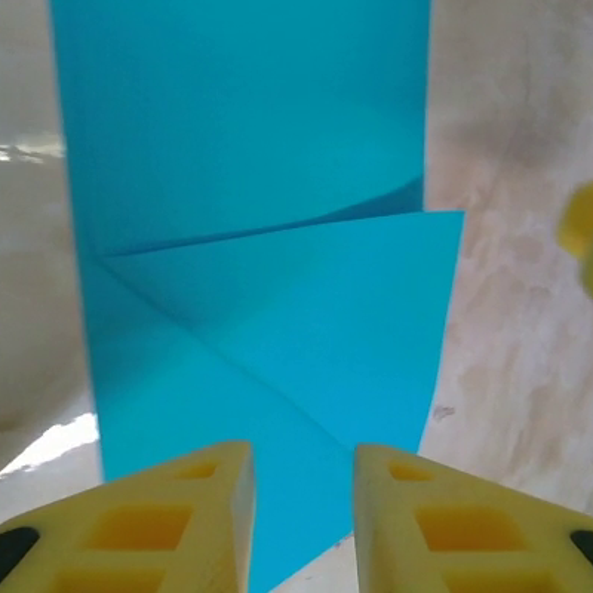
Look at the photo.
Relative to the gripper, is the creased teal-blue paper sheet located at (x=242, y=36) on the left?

yes

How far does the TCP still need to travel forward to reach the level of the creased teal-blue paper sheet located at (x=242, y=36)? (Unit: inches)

1.9 inches

